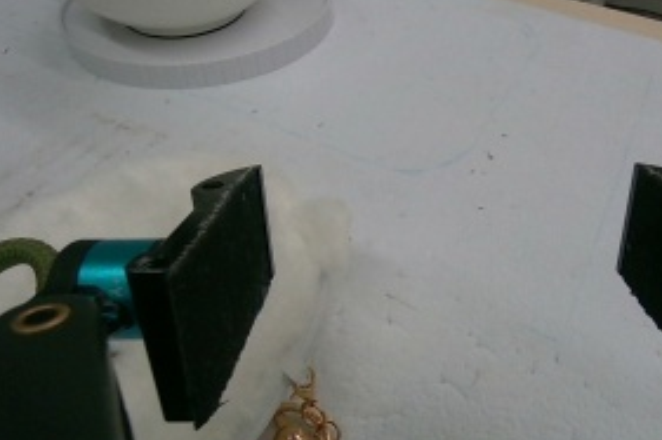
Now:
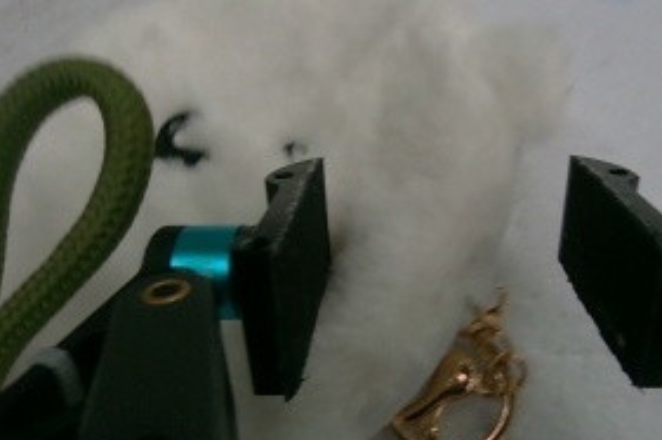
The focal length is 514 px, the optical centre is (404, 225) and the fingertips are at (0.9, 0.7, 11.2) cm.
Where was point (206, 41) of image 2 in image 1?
[107, 219]
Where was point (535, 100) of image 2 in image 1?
[329, 246]
